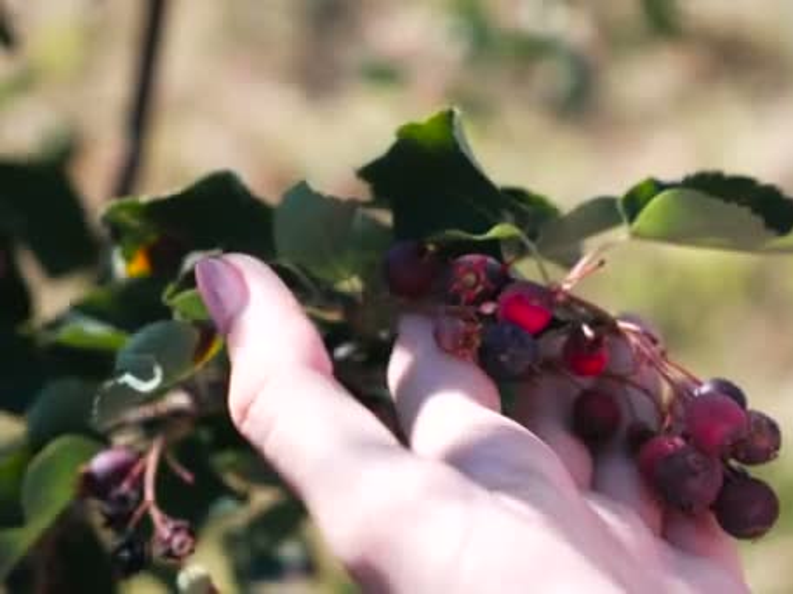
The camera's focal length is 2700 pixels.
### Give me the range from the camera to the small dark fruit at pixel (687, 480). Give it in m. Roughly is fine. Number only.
0.44

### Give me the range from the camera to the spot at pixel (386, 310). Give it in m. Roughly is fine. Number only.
0.45

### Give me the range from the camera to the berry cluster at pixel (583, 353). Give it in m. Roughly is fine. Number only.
0.44

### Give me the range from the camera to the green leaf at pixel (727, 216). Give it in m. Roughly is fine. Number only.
0.44

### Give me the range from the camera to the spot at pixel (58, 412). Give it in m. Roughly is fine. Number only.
0.48

